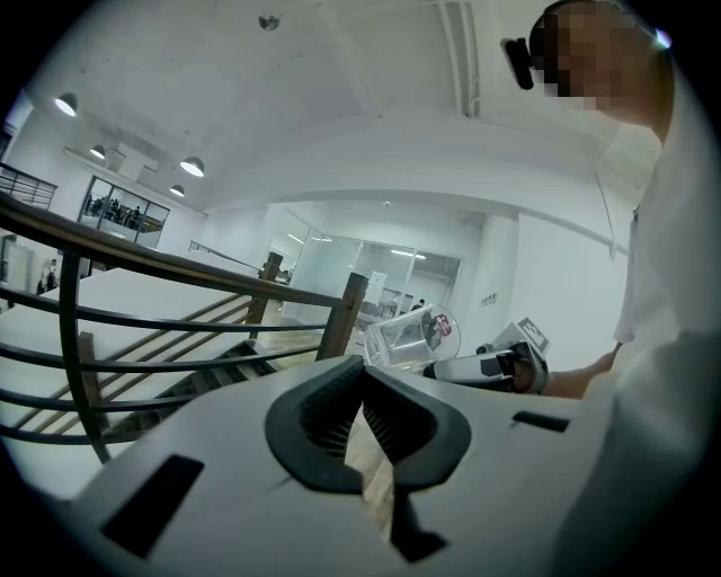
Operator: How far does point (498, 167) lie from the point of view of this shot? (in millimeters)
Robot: About 1103 millimeters
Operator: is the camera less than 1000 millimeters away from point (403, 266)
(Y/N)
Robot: N
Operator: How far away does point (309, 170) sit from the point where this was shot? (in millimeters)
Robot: About 2059 millimeters
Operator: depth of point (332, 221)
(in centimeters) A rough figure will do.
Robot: About 413 centimeters
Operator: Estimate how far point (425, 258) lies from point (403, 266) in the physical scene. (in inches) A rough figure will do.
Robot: About 19 inches
